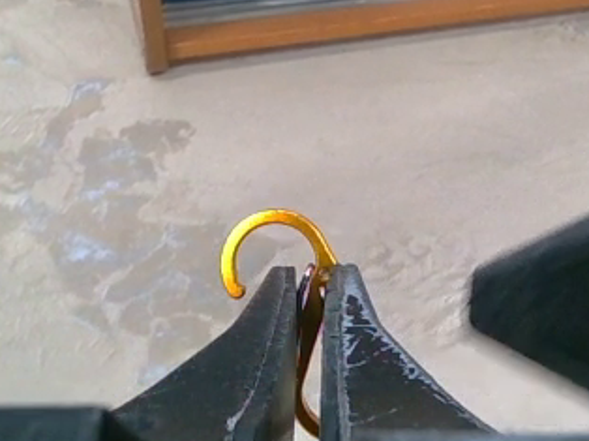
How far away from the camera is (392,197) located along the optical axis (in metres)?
0.384

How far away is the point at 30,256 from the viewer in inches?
13.90

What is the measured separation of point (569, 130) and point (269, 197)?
184 millimetres

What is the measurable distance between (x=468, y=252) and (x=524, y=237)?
3.4 cm

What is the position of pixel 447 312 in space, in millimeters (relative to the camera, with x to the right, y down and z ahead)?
(74, 44, 352)

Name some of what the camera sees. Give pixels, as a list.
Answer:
- orange hook (286, 216)

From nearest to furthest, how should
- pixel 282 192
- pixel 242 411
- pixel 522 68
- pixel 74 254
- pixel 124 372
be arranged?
1. pixel 242 411
2. pixel 124 372
3. pixel 74 254
4. pixel 282 192
5. pixel 522 68

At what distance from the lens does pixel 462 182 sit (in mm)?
392

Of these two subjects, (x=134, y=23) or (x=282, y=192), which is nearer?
(x=282, y=192)

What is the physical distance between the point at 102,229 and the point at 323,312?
26.4 cm

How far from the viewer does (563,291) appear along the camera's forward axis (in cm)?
9.9

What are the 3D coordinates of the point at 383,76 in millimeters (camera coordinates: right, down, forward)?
(54, -87, 429)

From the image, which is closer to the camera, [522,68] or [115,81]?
[115,81]

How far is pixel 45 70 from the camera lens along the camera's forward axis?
0.413 metres

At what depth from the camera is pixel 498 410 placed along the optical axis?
0.329 m

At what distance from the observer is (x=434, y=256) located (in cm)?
36.7

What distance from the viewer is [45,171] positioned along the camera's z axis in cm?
37.7

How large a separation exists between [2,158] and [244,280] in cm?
14.0
